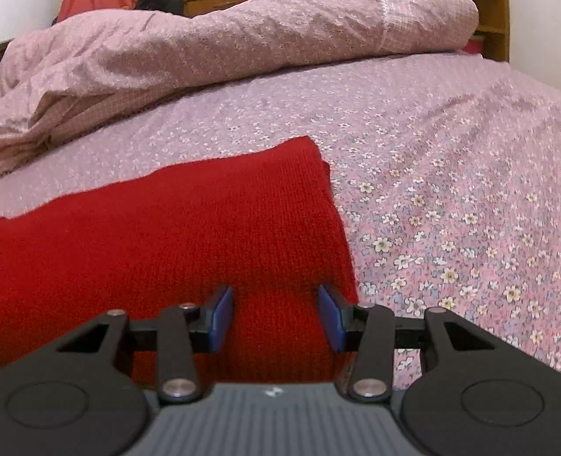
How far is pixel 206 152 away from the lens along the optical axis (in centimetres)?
38.0

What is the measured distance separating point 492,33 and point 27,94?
7.252 ft

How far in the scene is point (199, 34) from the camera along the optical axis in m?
0.530

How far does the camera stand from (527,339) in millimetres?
129

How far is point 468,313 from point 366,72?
494mm

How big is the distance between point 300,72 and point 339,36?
0.370ft

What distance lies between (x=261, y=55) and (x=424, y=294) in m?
0.554

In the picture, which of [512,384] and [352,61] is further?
[352,61]

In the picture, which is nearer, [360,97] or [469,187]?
[469,187]

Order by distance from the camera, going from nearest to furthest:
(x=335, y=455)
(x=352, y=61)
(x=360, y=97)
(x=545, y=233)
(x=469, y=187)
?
(x=335, y=455), (x=545, y=233), (x=469, y=187), (x=360, y=97), (x=352, y=61)

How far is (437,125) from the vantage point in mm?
317

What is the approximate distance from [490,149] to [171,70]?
56.1 centimetres

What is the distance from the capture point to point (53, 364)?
5.5 centimetres

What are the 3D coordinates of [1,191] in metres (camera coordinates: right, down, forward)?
(-0.553, -0.065, 0.470)

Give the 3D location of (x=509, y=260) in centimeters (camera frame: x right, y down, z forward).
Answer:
(14.5, 2.2, 16.9)

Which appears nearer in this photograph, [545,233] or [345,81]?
[545,233]

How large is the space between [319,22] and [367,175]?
0.456 meters

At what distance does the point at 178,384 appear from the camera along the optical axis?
0.058m

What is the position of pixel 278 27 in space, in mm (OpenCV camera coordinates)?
(-2, -383, 542)

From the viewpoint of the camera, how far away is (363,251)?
20.3cm

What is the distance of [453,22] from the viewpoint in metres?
0.548

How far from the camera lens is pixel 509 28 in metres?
1.267

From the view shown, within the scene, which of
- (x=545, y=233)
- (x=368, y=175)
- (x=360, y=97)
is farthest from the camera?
(x=360, y=97)
